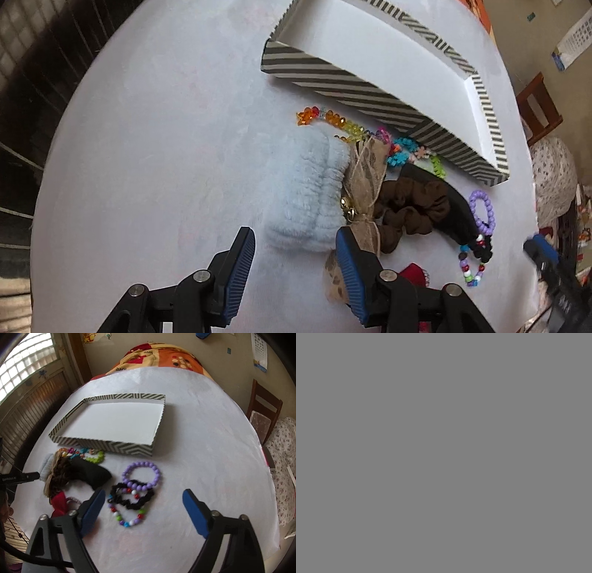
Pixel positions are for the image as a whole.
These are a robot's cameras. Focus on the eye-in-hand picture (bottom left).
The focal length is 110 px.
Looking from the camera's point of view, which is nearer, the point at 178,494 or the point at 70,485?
the point at 178,494

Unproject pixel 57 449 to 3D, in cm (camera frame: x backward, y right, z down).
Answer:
(-28.6, -27.6, -3.1)

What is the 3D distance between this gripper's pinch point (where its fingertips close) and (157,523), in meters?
0.083

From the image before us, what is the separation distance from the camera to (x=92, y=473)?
0.188m

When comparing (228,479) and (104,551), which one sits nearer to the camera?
(104,551)

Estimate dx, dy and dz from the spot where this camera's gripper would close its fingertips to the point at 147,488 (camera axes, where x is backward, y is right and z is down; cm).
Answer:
(-6.1, 0.5, 1.4)

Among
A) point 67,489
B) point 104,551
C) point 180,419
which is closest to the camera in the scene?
point 104,551

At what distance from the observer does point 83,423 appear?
12.93 inches

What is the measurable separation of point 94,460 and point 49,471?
0.128 meters

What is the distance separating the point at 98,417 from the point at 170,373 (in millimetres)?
348

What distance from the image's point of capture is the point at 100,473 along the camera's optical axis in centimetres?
19.4

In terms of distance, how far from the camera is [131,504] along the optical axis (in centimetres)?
17.4

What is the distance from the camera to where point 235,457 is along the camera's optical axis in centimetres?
21.4

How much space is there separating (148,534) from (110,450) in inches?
7.20

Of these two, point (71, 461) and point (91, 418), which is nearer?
point (71, 461)

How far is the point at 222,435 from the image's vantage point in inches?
10.01

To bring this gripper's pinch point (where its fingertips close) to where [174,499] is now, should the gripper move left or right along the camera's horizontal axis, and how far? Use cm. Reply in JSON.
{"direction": "right", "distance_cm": 5.3}

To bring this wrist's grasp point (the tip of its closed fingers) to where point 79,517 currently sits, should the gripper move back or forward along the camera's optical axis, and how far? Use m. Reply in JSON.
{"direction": "back", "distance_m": 0.065}

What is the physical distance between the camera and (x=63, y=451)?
27.1cm

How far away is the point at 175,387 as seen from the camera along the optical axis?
36.3 cm

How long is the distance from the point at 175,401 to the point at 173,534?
15.13 inches

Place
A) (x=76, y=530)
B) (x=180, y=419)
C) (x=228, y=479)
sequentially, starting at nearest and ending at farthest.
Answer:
1. (x=76, y=530)
2. (x=228, y=479)
3. (x=180, y=419)

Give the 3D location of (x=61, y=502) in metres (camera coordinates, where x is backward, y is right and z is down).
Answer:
(-0.169, -0.161, 0.086)

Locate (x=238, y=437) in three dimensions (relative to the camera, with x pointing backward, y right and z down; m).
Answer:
(-0.245, 0.282, -0.063)

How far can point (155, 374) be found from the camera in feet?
1.236

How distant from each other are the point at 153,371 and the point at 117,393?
0.186 m

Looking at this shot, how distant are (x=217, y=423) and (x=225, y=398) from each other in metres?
0.195
